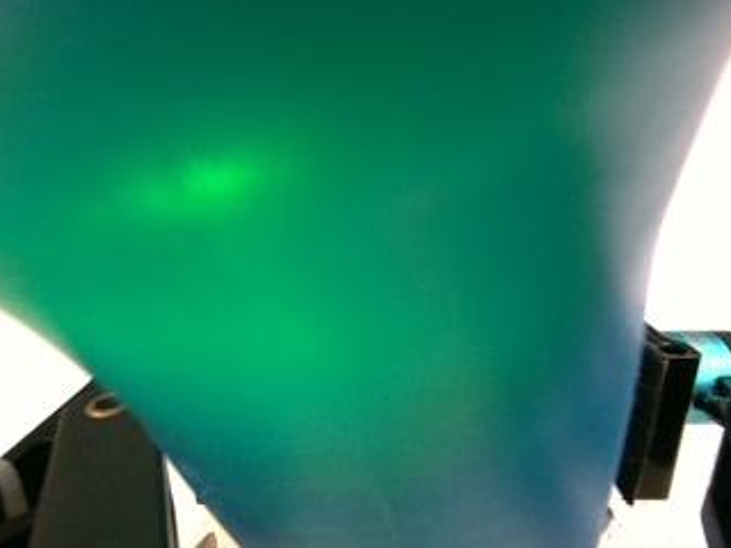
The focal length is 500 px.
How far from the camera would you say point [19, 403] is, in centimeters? 20.2 centimetres
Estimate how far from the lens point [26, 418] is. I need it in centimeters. 19.5 centimetres
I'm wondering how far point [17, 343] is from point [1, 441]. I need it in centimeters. 5.3 centimetres
